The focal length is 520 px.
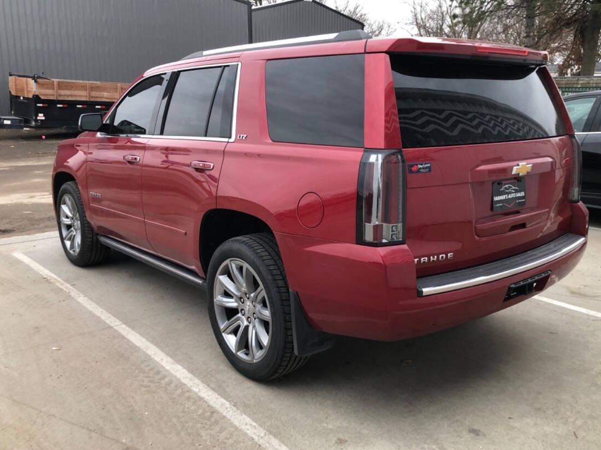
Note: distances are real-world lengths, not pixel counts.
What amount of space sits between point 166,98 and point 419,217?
2.41 metres

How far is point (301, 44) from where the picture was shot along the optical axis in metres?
2.97

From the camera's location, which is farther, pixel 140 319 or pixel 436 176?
pixel 140 319

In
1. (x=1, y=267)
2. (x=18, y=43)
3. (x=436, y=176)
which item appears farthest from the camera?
(x=18, y=43)

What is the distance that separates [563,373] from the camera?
3.26 m

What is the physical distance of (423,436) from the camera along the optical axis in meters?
2.65

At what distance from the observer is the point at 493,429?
2.69m

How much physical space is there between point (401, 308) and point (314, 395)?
3.15ft

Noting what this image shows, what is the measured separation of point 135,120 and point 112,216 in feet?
2.87

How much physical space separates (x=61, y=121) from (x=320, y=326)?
59.7 feet

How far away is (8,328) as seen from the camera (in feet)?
13.0

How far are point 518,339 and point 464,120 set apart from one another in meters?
1.85

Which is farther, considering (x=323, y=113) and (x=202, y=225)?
(x=202, y=225)

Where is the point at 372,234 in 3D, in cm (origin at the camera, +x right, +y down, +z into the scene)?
(33, 4, 240)

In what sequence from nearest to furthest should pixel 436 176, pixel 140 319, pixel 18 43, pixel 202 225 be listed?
pixel 436 176 < pixel 202 225 < pixel 140 319 < pixel 18 43

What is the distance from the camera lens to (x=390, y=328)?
2.46m

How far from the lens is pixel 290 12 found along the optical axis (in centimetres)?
2933

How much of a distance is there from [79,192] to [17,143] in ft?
49.5

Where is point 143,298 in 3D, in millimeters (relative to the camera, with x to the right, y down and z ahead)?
(-1364, 638, 4579)

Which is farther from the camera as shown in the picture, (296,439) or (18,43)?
(18,43)

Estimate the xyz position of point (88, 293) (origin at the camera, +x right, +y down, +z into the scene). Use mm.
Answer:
(-1884, 608, 4694)

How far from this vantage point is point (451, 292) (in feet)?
8.25

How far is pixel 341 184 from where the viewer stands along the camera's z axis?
249 cm
